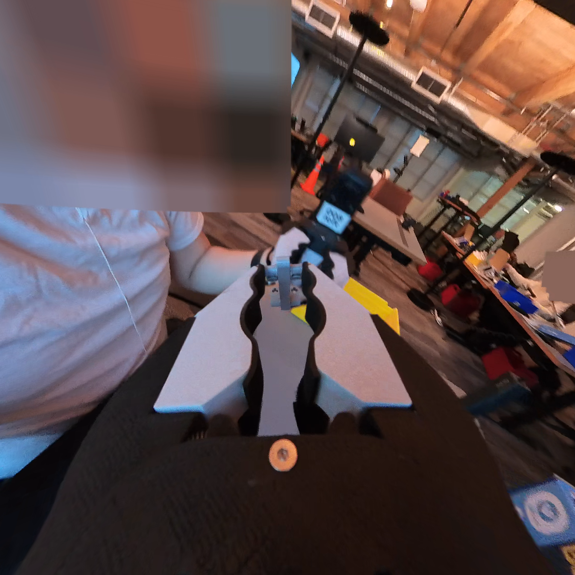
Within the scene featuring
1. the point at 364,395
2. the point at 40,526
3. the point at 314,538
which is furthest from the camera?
the point at 40,526

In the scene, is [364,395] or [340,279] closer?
[364,395]

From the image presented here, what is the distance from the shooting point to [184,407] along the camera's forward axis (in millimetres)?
63

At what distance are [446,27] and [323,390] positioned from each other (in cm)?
708.7

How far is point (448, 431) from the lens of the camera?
0.06m

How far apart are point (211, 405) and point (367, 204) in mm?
2445

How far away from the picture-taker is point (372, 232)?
1653 millimetres

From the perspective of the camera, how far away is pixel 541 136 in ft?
16.01

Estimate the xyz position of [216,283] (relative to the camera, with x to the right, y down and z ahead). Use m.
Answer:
(-0.141, -0.009, 0.478)

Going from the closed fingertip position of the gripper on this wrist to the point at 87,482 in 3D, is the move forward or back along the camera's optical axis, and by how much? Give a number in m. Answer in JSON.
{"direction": "back", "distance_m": 0.104}

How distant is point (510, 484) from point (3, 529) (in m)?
2.44

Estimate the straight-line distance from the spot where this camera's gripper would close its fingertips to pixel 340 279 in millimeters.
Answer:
103

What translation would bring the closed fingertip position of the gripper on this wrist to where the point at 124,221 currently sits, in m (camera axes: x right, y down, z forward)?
(-0.206, -0.071, 0.154)

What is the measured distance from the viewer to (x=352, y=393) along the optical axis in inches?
2.59

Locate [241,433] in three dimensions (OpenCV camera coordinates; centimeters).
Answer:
(-7.3, 23.1, 38.2)

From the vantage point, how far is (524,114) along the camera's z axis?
4544 millimetres

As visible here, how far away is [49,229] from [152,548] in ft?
1.00

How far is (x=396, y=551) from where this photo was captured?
39 millimetres

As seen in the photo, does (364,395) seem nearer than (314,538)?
No

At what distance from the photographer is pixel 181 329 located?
8.8 centimetres

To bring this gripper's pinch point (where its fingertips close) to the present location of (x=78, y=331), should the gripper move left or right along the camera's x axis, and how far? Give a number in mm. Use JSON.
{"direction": "left", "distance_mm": 240}

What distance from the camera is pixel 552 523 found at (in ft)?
0.92

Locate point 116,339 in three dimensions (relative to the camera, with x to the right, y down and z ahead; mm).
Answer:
(-236, 72, 334)

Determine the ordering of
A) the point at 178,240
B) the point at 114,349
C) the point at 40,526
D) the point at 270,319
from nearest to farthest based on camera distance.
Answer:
the point at 40,526 → the point at 114,349 → the point at 178,240 → the point at 270,319

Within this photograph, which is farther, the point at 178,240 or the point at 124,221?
the point at 178,240

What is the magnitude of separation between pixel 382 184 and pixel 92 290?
2929 millimetres

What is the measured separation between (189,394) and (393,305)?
305.7 centimetres
